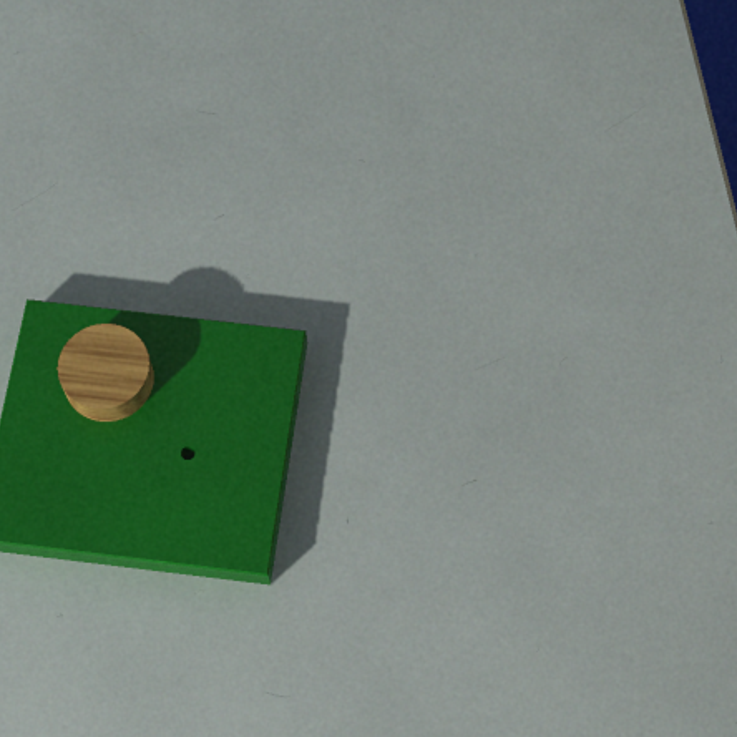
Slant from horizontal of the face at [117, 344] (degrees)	0°
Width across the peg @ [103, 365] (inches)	1.0 in
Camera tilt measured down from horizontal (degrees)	68°
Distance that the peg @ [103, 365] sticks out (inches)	0.4 in
